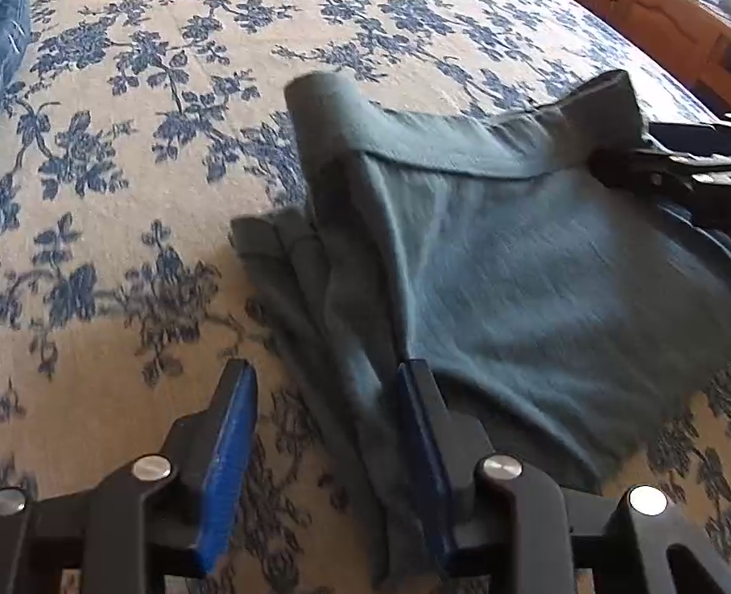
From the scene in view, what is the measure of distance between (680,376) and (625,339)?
0.030 meters

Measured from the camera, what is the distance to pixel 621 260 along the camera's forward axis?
0.176 meters

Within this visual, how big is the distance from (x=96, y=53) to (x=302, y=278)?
0.195m

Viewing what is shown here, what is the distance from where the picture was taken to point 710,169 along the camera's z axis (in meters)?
0.162

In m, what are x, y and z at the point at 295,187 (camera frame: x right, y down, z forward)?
(-0.026, -0.042, 0.185)

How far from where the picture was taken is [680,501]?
134mm

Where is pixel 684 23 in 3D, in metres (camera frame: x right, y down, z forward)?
(0.906, -0.716, 1.003)

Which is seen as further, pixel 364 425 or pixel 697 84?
pixel 697 84

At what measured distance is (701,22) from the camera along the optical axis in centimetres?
95.5

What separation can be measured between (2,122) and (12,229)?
0.252ft

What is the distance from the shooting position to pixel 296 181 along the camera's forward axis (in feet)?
0.614

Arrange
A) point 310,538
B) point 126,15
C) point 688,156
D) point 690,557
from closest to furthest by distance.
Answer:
1. point 690,557
2. point 310,538
3. point 688,156
4. point 126,15

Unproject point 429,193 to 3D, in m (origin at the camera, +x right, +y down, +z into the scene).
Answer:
(0.020, -0.032, 0.150)

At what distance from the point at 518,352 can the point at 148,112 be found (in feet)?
0.597

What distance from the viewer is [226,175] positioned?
0.182 m

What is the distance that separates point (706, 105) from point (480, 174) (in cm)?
133.6

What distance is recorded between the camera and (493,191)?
0.173m

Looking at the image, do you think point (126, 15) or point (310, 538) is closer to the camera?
point (310, 538)

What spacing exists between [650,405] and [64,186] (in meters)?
0.230

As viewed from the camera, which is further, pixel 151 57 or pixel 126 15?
pixel 126 15

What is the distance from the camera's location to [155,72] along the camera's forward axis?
21.6 cm

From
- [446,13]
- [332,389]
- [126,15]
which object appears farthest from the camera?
[446,13]

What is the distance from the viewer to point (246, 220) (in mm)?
164
